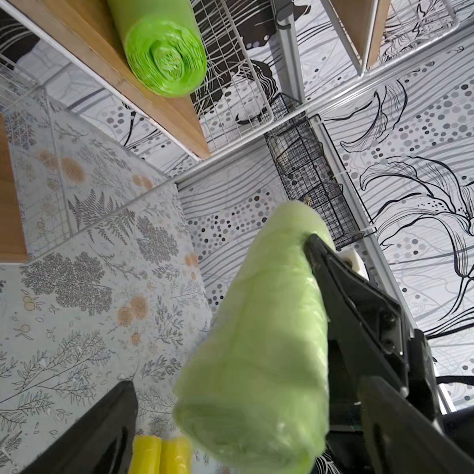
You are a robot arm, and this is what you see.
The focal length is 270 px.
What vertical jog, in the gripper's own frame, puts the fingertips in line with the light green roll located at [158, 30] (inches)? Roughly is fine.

Up 5 inches

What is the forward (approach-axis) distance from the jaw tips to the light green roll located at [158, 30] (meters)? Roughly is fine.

0.11 meters

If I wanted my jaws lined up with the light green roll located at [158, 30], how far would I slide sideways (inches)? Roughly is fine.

Left 2 inches

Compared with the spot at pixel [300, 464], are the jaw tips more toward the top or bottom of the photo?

Top

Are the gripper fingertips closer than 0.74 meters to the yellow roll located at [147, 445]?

Yes

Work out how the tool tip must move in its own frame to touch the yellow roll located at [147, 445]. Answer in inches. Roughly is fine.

Left 5 inches, then down 11 inches, then forward 5 inches

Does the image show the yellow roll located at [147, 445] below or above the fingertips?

Below

